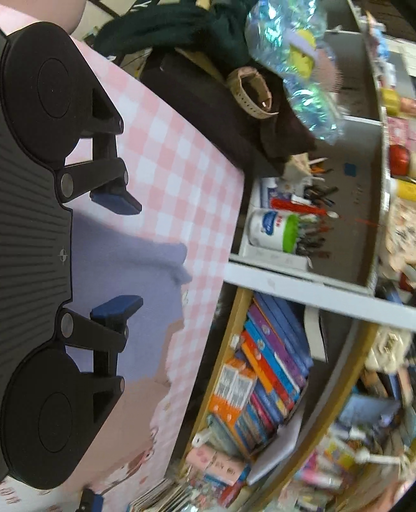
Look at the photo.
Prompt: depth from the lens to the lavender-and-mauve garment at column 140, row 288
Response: 26.5 cm

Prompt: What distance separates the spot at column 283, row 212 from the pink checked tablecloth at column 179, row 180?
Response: 30.2 cm

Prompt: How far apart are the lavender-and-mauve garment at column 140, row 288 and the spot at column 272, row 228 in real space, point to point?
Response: 33.9 cm

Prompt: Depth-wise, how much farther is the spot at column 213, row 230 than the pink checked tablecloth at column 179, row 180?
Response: 10.7 cm

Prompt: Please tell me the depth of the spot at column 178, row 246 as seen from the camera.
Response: 31.2 cm

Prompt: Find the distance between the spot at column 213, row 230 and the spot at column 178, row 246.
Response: 10.4 cm

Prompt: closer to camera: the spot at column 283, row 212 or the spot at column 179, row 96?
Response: The spot at column 179, row 96

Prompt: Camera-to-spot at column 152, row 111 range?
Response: 22.0 cm

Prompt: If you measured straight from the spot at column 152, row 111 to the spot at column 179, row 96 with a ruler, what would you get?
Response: 5.7 cm

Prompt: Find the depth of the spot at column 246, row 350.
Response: 52.1 cm

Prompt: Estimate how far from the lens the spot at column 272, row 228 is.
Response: 49.5 cm

